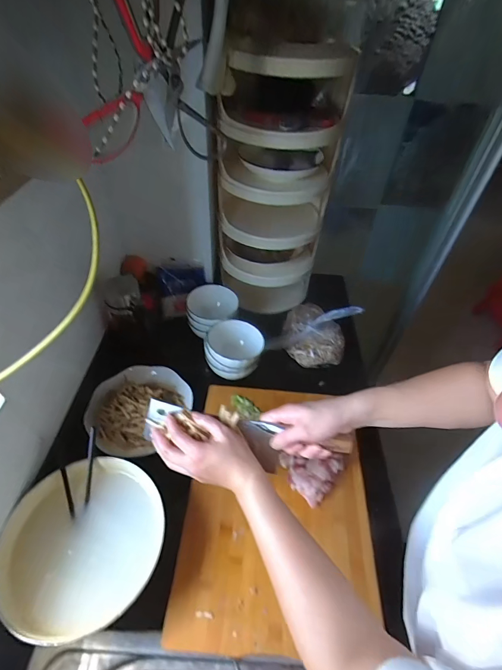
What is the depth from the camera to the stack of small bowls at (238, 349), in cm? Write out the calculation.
Edges: (203, 346), (264, 346)
Real span parallel to the image plane ~ 12.5 cm
Apparent span = 264 - 203 = 61 px
Focal length ~ 340 px
Depth = focal length * real span / apparent span = 340 * 12.5 / 61 = 69.7 cm
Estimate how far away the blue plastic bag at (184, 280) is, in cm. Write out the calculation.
Edges: (157, 281), (205, 276)
Real span parallel to the image plane ~ 11.5 cm
Apparent span = sqrt((205 - 157)**2 + (281 - 276)**2) = 48 px
Depth = focal length * real span / apparent span = 340 * 11.5 / 48 = 81.5 cm
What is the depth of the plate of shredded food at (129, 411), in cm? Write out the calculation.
Edges: (85, 410), (191, 409)
Real span parallel to the image plane ~ 19.7 cm
Apparent span = sqrt((191 - 85)**2 + (410 - 409)**2) = 106 px
Depth = focal length * real span / apparent span = 340 * 19.7 / 106 = 63.2 cm
